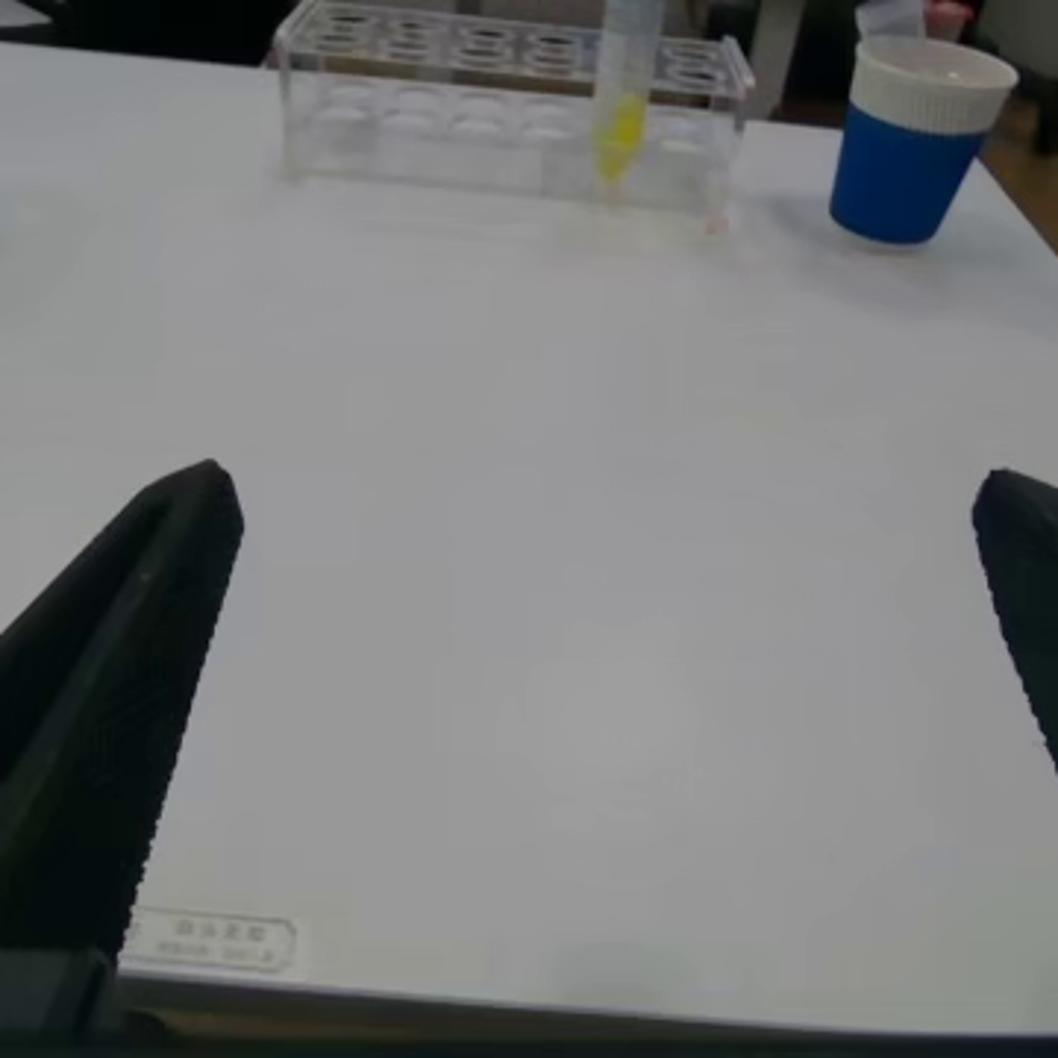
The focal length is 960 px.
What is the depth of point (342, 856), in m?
0.237
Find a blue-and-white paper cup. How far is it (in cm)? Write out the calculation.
Pixel: (933, 86)
Edges: (847, 130), (977, 153)
Apparent span = √((977 − 847)² + (153 − 130)²) = 132 px
Real span ≈ 6.4 cm
Depth = focal length × real span / apparent span = 960 × 6.4 / 132 = 46.5 cm
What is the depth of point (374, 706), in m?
0.271
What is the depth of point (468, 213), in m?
0.501
